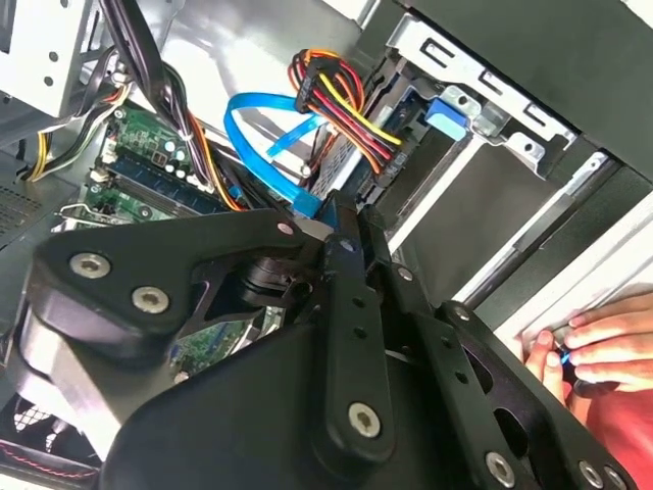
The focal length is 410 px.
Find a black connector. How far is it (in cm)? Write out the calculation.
Location: (320, 65)
Endpoints: (295, 108), (329, 58)
Size in pixels = √((329 - 295)² + (108 - 58)²) = 60 px
Physical size ≈ 2.5 cm
Distance from the camera = focal length · physical size / size in pixels = 410 · 2.5 / 60 = 17.1 cm
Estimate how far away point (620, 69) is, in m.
0.138
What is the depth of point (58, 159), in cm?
31.8
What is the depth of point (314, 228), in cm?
13.1
